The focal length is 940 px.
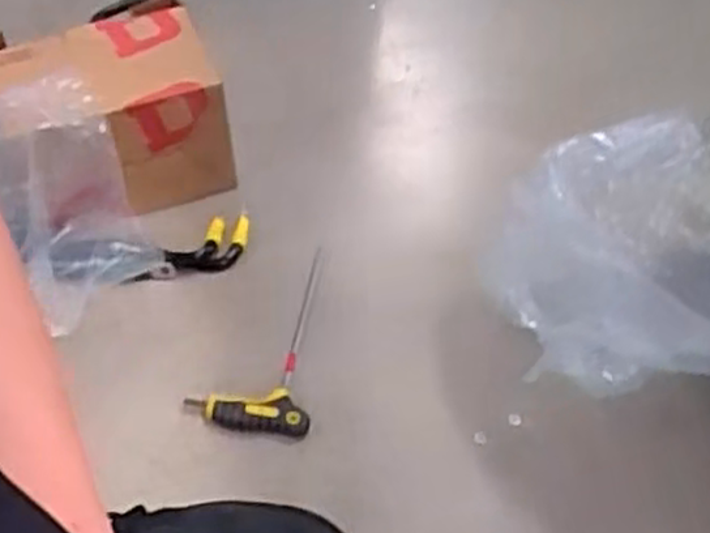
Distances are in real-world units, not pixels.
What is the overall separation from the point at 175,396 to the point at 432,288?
22.1 centimetres

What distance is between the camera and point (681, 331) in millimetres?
610

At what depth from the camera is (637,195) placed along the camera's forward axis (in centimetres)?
65.9

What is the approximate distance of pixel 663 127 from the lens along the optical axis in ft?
2.052

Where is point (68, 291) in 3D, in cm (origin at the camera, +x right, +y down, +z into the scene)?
(-22.4, 2.0, 72.4)

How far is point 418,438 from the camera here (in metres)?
0.651

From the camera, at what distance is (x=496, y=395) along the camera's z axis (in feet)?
2.170

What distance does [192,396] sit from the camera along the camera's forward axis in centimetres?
66.7

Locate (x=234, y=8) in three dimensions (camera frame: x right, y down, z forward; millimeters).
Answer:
(-127, -271, 988)

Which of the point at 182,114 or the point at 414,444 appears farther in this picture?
the point at 182,114

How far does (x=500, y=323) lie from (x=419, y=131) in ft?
0.766

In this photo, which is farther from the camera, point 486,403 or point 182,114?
point 182,114

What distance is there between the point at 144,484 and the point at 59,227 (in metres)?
0.239

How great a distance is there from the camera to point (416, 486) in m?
0.624

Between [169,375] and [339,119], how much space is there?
0.344 metres

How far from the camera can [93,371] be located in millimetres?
677

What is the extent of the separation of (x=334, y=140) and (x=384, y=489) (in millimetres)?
384

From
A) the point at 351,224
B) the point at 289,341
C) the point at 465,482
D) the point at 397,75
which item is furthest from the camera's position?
the point at 397,75

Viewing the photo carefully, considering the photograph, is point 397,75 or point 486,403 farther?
point 397,75

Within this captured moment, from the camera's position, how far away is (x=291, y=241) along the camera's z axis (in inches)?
31.31

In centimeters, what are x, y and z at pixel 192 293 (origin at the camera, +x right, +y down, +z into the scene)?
(-12.8, 2.1, 73.5)

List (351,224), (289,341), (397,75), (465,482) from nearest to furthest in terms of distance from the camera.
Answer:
(465,482)
(289,341)
(351,224)
(397,75)

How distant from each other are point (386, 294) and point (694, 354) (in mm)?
240
